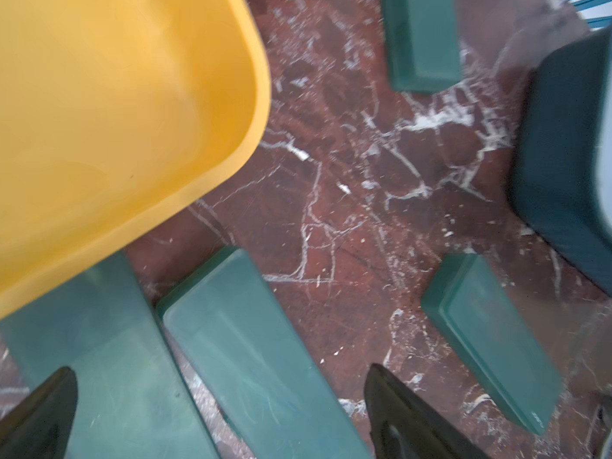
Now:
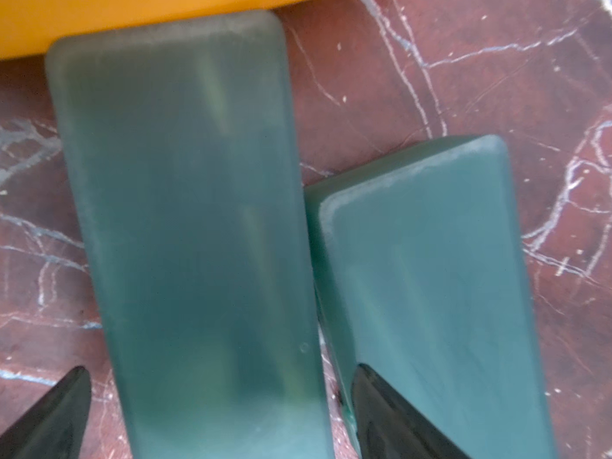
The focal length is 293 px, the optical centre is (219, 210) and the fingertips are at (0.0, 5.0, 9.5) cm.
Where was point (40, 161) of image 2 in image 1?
out of view
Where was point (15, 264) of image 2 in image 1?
out of view
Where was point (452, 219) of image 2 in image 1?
[233, 295]
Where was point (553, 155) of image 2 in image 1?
[292, 227]
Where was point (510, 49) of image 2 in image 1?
[251, 184]
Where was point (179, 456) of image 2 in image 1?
out of view
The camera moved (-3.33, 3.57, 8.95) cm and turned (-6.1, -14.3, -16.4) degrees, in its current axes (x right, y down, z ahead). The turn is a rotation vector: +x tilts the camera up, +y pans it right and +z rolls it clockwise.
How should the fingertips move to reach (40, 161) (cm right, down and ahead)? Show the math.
In image 1: out of view, so can't triangulate
Estimated depth ≈ 10.6 cm
Right of the camera = (x − centre x) × depth ÷ focal length = (40 − 219) × 10.6 ÷ 293 = -6.5 cm
Down from the camera = (y − centre y) × depth ÷ focal length = (161 − 210) × 10.6 ÷ 293 = -1.8 cm
From the fingertips = (right, down, depth) − fingertips = (-6.5, -1.8, 10.6) − (0.0, 5.0, 9.5) = (-6.5, -6.8, 1.1) cm
Between the fingers? no
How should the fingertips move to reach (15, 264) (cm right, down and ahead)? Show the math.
In image 1: out of view, so can't triangulate
Estimated depth ≈ 10.9 cm
Right of the camera = (x − centre x) × depth ÷ focal length = (15 − 219) × 10.9 ÷ 293 = -7.6 cm
Down from the camera = (y − centre y) × depth ÷ focal length = (264 − 210) × 10.9 ÷ 293 = 2.0 cm
From the fingertips = (right, down, depth) − fingertips = (-7.6, 2.0, 10.9) − (0.0, 5.0, 9.5) = (-7.6, -3.0, 1.4) cm
Between the fingers? no
